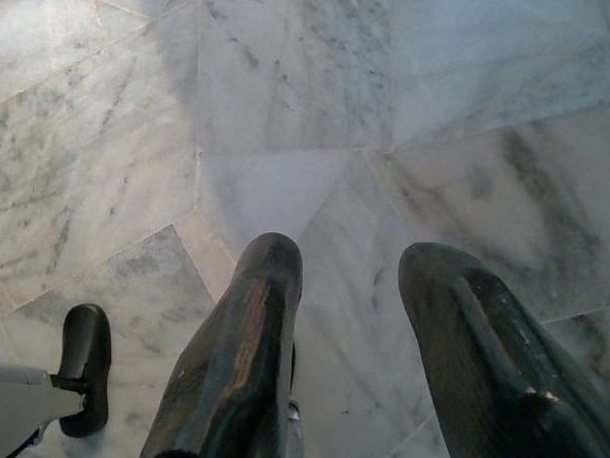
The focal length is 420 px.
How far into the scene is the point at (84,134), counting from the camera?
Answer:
about 68.0 cm
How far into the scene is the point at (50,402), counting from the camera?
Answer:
about 51.5 cm
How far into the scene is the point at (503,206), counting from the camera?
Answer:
about 67.9 cm
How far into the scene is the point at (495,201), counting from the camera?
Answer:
about 67.9 cm
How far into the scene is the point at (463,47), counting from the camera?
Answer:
about 69.2 cm
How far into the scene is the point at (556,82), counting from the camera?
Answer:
about 69.2 cm
